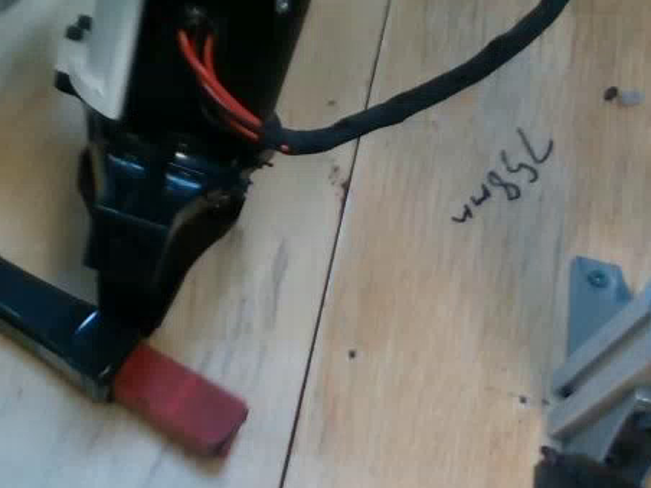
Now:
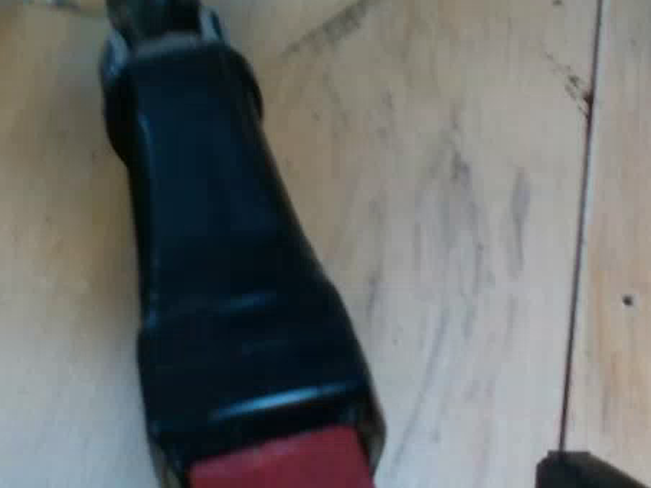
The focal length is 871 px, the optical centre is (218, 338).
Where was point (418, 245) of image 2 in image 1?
[194, 293]
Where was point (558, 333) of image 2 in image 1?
[295, 376]
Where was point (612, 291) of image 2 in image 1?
[341, 346]
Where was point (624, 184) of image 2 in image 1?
[362, 261]
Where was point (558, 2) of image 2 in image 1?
[332, 102]
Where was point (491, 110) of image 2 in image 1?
[268, 186]
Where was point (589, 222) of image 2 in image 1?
[332, 288]
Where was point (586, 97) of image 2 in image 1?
[344, 184]
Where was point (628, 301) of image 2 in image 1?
[352, 356]
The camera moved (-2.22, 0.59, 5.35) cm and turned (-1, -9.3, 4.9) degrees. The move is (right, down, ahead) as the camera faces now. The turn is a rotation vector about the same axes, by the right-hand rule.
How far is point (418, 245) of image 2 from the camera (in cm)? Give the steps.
In image 1: (194, 293)
Lens distortion: small
With the camera's turn undone = (194, 293) rotated by (1, 9.3, -4.9) degrees = (332, 273)
Shift in x = 332 - 418 = -86 px
Pixels from centre = 332 - 218 = 114 px
Depth = (focal length * move right - pixels from centre * move ahead) / shift = (871 * (-2.22) - 114 * 5.35) / (-86) = (-1933.62 - 609.9) / (-86) = -2543.52 / (-86) = 29.6 cm
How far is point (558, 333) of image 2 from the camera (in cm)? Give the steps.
In image 1: (295, 376)
Lens distortion: small
With the camera's turn undone = (295, 376) rotated by (1, 9.3, -4.9) degrees = (443, 349)
Shift in x = 443 - 558 = -115 px
Pixels from centre = 443 - 218 = 225 px
Depth = (focal length * move right - pixels from centre * move ahead) / shift = (871 * (-2.22) - 225 * 5.35) / (-115) = (-1933.62 - 1203.75) / (-115) = -3137.37 / (-115) = 27.3 cm
